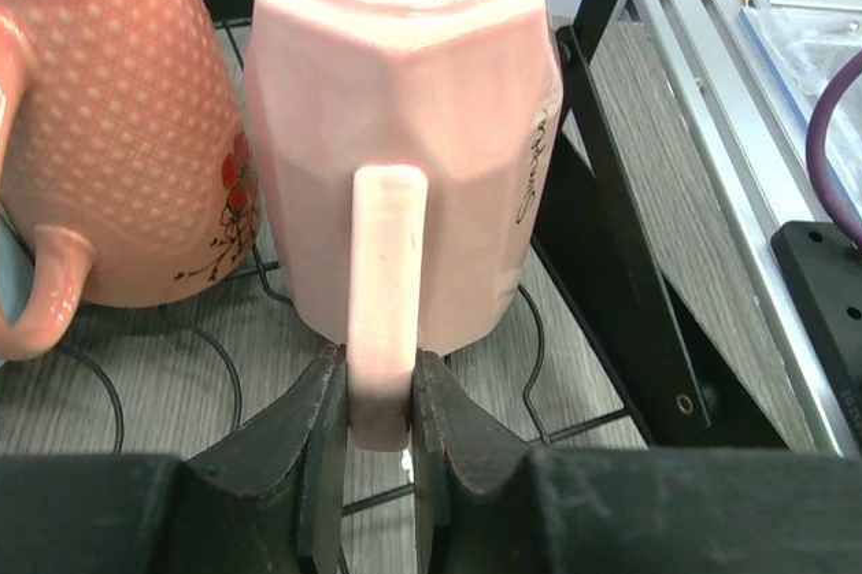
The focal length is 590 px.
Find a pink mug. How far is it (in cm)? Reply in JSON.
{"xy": [406, 150], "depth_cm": 11.9}
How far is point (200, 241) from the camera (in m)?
0.183
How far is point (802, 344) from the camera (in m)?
0.241
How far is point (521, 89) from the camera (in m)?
0.123
